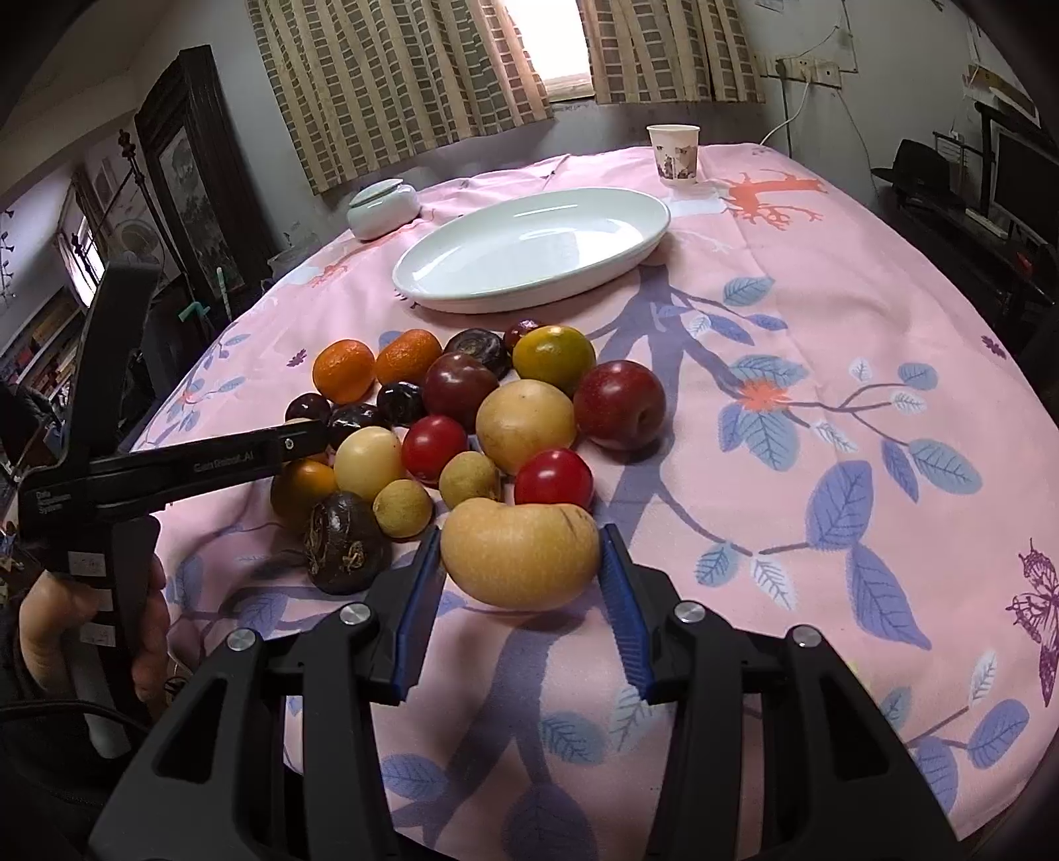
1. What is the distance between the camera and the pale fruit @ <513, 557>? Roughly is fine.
10 cm
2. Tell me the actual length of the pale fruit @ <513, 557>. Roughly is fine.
4 cm
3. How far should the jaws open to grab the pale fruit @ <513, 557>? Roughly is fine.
3 cm
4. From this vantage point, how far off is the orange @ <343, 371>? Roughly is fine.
25 cm
